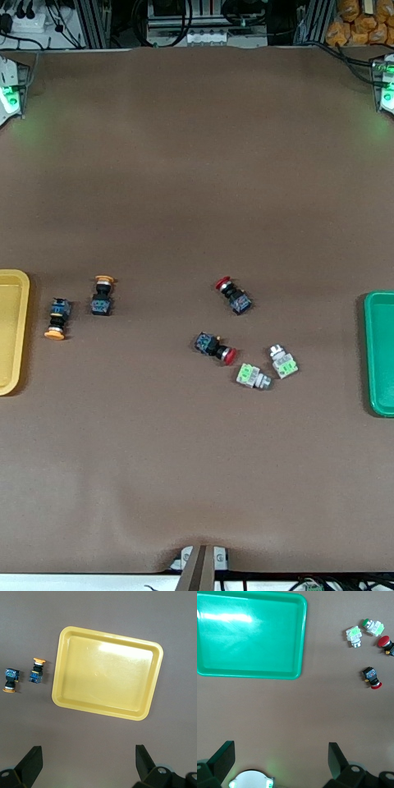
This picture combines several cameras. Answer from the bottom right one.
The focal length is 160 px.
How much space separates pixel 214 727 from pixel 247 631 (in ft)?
1.22

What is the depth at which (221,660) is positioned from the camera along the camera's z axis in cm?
50.7

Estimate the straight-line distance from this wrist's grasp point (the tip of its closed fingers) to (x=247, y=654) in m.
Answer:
0.41

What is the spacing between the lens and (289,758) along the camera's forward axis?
68.1 cm

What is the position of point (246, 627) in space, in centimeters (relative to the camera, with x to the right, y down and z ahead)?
(-14.9, -18.9, 48.3)

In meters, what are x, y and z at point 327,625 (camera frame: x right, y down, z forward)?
(0.101, -0.204, 0.510)

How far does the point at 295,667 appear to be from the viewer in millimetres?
535

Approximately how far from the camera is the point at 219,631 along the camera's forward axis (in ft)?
1.56

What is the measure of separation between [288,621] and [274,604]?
0.208 ft

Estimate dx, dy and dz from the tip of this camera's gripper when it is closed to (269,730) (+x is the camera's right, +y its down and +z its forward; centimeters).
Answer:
(-9.0, 9.8, 45.6)

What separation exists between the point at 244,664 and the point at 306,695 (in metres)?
0.24

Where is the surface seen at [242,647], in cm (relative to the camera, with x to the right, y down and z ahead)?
(-16.7, -13.4, 50.0)

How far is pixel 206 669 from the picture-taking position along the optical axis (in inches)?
19.86

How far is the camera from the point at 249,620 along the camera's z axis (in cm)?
47.7

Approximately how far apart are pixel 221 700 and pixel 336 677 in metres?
0.42

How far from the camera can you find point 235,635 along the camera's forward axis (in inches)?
19.15

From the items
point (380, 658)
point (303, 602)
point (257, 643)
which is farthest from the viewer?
point (380, 658)

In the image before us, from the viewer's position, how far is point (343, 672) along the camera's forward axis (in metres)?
0.57

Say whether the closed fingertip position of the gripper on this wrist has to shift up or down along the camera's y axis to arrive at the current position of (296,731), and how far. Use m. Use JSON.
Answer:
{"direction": "down", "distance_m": 0.107}

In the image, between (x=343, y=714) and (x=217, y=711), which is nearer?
(x=217, y=711)

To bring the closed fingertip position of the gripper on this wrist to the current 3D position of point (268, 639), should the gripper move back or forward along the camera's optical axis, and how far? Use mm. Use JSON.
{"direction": "forward", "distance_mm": 339}

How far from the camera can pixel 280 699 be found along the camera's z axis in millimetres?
579

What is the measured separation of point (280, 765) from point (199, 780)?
0.67 m

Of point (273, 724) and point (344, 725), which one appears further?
point (344, 725)

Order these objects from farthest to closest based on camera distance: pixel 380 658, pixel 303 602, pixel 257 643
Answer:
pixel 380 658 > pixel 257 643 > pixel 303 602

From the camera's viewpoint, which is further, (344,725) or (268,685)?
(344,725)

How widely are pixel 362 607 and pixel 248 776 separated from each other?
0.77m
